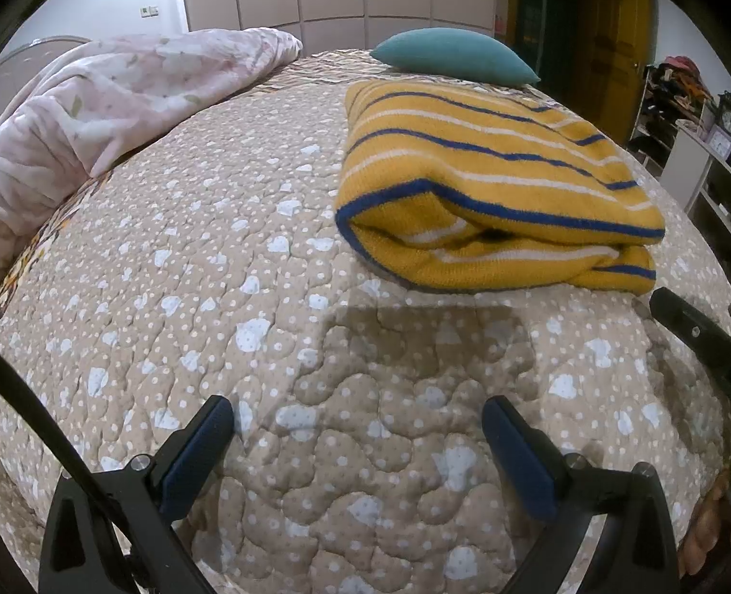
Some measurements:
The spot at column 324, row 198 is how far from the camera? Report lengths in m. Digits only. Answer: 0.200
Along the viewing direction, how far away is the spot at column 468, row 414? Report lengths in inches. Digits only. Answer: 4.2
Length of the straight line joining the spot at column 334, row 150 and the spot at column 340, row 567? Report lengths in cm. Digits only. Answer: 29.8
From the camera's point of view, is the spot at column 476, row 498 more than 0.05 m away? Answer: yes
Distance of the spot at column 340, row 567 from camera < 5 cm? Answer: no
